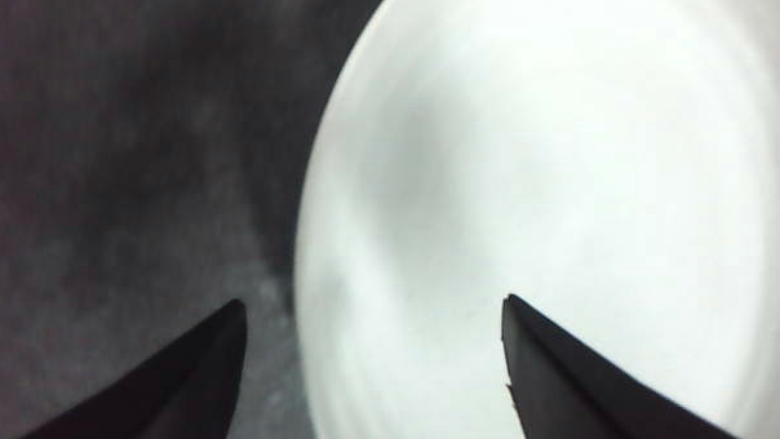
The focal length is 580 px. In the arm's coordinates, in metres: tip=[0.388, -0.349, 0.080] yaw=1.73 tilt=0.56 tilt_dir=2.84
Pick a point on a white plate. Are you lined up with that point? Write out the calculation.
White plate: at (549, 131)
Spot straight below the gripper: (347, 303)
Error right in the picture: about 0.068 m
Error up in the picture: about 0.051 m
Picture right, in the arm's axes = (cos(yaw), sin(yaw)) = (cos(1.73), sin(1.73)) = (-0.159, 0.987)
Picture up, in the arm's axes = (-sin(yaw), cos(yaw)) = (-0.987, -0.159)
Move = error right * picture right + error up * picture up = 0.068 * (-0.159, 0.987) + 0.051 * (-0.987, -0.159) = (-0.061, 0.059) m
Target = tip + move = (0.388, -0.349) + (-0.061, 0.059) = (0.327, -0.290) m
Distance to move = sqrt((-0.061)^2 + 0.059^2) = 0.085 m
Lined up (within 0.02 m)? 0.085 >= 0.02, so no
